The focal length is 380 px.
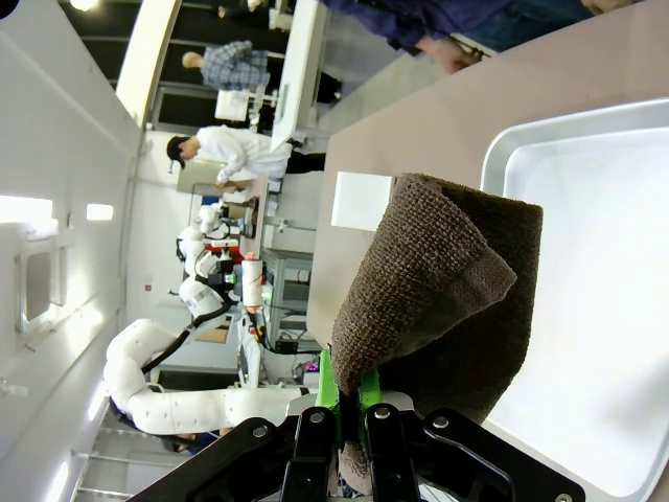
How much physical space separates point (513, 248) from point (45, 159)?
10.476 ft

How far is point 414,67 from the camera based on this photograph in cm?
239.2

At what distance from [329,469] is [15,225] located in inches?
110.70

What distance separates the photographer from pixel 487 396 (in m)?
0.151

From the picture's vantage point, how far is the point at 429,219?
109 mm

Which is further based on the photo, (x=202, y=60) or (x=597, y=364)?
(x=202, y=60)

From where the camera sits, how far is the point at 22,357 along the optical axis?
2.015m

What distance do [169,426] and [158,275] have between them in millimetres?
5144

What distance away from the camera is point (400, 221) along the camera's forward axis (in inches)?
4.43

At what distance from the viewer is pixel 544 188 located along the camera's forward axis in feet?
1.206

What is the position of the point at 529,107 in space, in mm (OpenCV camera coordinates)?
(232, -180, 391)

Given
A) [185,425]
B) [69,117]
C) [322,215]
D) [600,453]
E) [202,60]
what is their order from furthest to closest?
[202,60] > [69,117] > [322,215] > [185,425] > [600,453]

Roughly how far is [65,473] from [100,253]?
8.434 feet

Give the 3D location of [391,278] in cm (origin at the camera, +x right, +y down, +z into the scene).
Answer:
(1.7, 0.6, 11.2)

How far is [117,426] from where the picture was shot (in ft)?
12.098

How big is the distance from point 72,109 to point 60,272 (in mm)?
1431

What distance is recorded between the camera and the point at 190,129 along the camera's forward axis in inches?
219.02

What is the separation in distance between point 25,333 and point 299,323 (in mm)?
2068

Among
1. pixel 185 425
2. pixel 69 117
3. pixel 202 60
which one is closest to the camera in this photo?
pixel 185 425

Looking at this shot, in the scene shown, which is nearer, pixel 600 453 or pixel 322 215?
pixel 600 453

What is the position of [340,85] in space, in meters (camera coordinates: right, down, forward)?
(0.060, -1.862, 3.848)

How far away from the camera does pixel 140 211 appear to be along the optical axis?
531.2 cm

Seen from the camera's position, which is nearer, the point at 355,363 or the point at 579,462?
the point at 355,363
